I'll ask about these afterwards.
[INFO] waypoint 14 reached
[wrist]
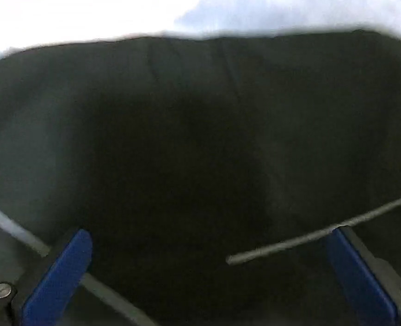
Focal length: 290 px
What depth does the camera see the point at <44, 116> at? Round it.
6 inches
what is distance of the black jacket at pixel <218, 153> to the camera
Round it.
6 inches
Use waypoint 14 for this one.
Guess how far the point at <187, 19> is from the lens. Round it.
8 inches
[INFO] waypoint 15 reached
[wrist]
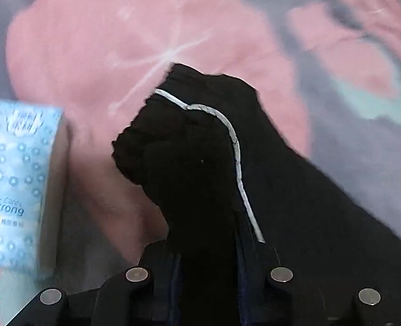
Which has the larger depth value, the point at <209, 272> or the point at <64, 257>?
the point at <64, 257>
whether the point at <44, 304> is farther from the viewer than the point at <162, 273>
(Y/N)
N
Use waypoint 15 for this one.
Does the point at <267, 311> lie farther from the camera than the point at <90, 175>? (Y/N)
N
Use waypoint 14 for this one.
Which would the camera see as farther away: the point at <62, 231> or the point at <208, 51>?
the point at <208, 51>
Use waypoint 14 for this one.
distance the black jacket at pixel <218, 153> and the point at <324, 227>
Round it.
3 inches
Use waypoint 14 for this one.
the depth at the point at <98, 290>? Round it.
5 inches
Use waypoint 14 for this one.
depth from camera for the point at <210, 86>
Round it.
7 inches
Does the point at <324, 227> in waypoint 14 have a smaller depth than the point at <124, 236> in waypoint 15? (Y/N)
Y
